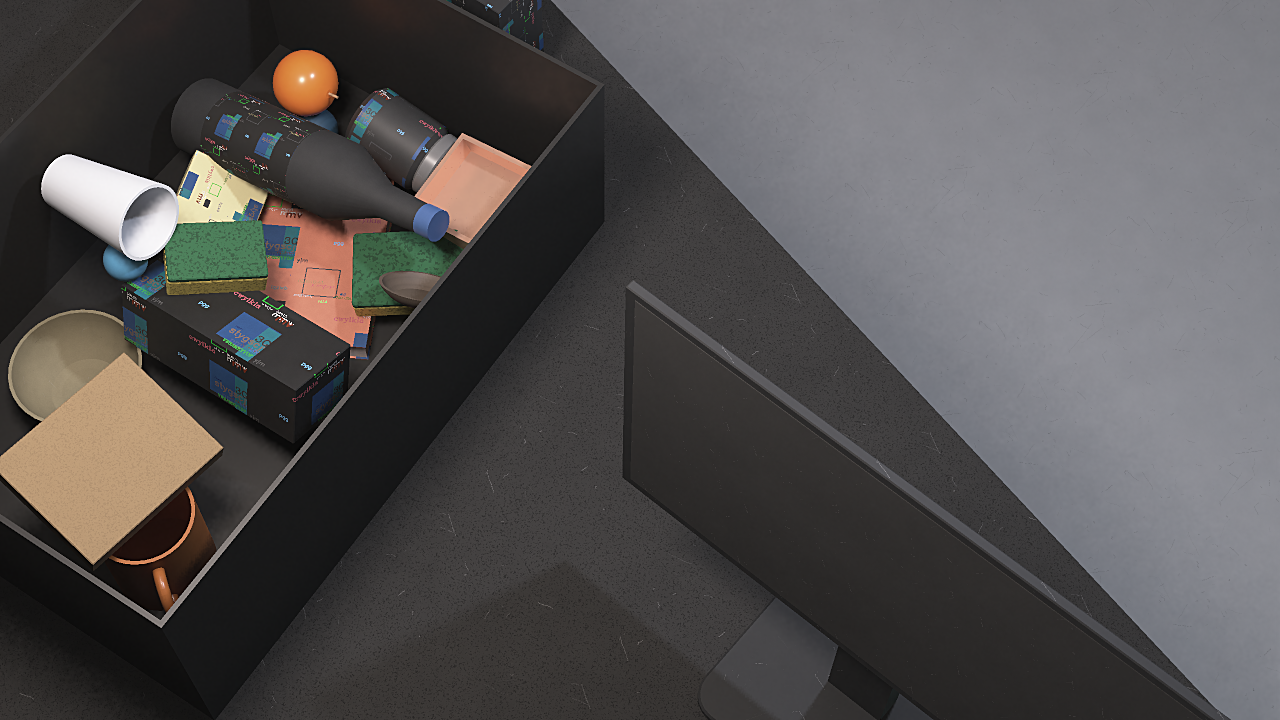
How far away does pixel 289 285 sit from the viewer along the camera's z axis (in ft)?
5.84

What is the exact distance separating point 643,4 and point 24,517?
1708 mm

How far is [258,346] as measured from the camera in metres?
1.64

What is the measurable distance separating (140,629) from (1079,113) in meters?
2.01

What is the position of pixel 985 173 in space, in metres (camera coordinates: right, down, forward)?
(0.542, -0.293, 2.981)

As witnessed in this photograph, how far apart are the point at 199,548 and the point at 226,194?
360mm

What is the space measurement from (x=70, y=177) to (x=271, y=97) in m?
0.32

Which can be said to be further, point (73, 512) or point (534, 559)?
point (534, 559)

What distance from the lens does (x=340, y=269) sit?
179.0 centimetres

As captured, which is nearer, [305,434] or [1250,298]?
[305,434]

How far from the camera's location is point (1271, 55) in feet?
10.18

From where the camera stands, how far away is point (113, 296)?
70.84 inches

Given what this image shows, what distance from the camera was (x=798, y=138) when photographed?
3.01 m

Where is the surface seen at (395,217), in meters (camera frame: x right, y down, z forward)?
(-0.219, -0.127, 1.698)

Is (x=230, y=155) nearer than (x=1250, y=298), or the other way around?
(x=230, y=155)

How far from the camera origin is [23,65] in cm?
193.1

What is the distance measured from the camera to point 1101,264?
9.528ft
